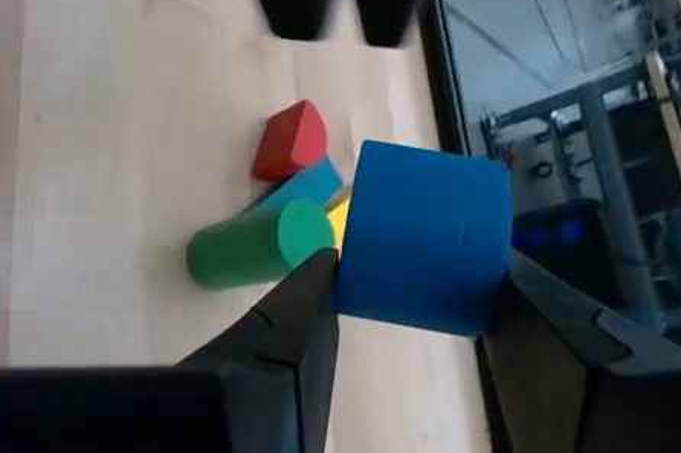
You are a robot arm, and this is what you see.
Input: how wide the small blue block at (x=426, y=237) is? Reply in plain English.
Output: Maybe 3.0 cm.
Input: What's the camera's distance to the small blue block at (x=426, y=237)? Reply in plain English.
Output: Somewhere near 9.0 cm.
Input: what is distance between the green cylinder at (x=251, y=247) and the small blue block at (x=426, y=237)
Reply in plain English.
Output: That's roughly 11.2 cm.
